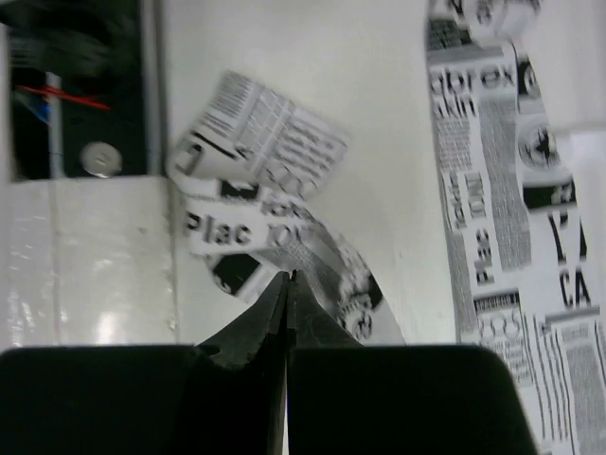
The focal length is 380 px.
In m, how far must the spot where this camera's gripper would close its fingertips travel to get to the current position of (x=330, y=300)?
0.196

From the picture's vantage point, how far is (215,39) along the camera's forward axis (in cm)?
35.4

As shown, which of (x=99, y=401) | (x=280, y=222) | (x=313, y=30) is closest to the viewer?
(x=99, y=401)

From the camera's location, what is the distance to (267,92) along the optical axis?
0.359m

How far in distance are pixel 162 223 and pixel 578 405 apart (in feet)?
1.534

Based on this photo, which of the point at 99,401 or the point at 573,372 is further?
the point at 573,372

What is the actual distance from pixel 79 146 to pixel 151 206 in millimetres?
81

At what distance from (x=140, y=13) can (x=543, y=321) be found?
508 mm

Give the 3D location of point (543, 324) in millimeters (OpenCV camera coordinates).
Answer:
(255, 101, 396)

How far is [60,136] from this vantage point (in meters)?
0.323

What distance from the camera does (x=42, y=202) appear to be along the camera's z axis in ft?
1.040

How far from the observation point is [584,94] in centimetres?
42.4

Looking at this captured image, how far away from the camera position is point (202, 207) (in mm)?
281

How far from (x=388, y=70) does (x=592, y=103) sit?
0.249 m

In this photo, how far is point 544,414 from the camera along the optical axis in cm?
38.9

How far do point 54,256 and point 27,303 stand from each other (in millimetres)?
44

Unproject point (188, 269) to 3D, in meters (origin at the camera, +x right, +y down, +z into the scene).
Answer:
(-0.104, 0.035, 0.337)

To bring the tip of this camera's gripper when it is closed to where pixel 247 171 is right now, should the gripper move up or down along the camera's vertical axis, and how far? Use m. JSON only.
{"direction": "up", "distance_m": 0.074}

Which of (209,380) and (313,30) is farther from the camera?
(313,30)

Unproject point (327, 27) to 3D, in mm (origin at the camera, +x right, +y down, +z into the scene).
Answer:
(23, -204, 374)

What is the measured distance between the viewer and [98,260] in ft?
1.056

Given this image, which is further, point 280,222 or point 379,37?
point 379,37

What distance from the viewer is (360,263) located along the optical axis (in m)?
0.328

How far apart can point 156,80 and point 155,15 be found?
0.062m

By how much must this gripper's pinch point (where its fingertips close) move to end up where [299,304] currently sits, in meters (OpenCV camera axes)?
(0.004, 0.002, -0.044)

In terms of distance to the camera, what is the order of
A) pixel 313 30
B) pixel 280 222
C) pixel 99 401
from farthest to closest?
pixel 313 30
pixel 280 222
pixel 99 401

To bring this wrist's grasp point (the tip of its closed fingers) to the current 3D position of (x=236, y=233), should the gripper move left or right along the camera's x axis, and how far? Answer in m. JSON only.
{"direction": "left", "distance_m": 0.049}
